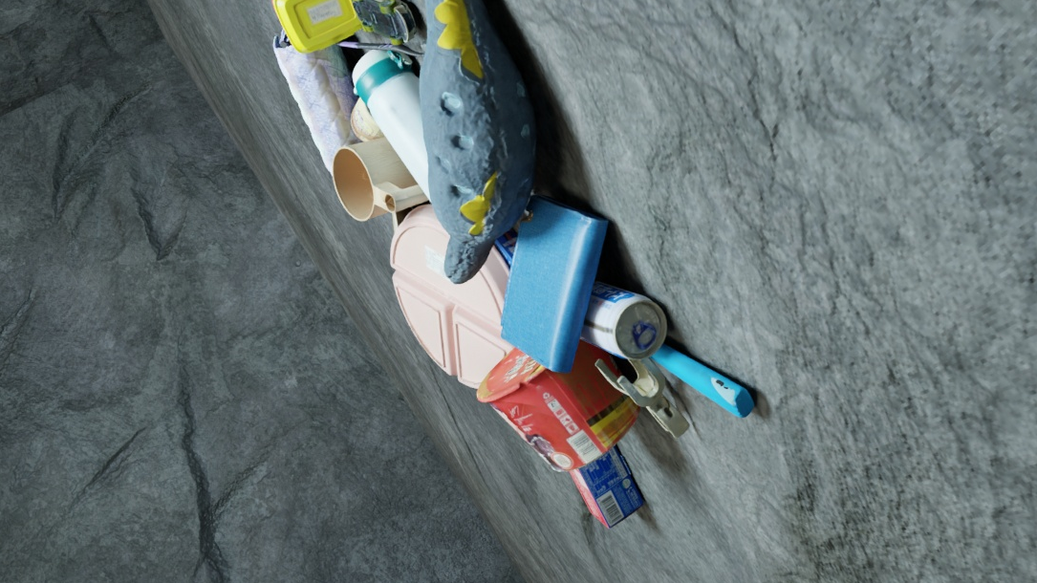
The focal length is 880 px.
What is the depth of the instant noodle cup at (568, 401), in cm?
86.1
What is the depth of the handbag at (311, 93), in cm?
110.0
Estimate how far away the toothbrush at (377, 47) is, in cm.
87.2
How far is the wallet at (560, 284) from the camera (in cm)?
74.4
